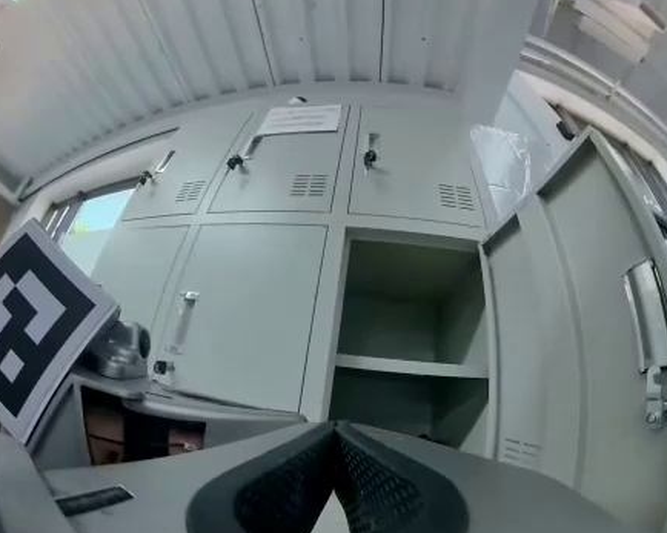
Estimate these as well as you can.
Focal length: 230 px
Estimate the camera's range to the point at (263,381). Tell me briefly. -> The range from the camera to the point at (263,381) is 290 mm.
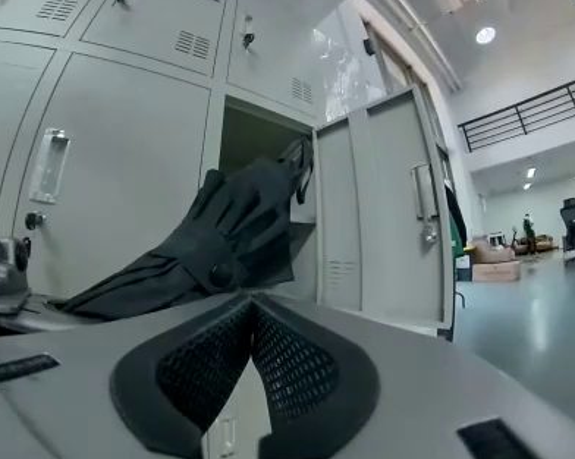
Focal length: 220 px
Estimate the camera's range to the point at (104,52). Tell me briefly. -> The range from the camera to the point at (104,52) is 214 mm.
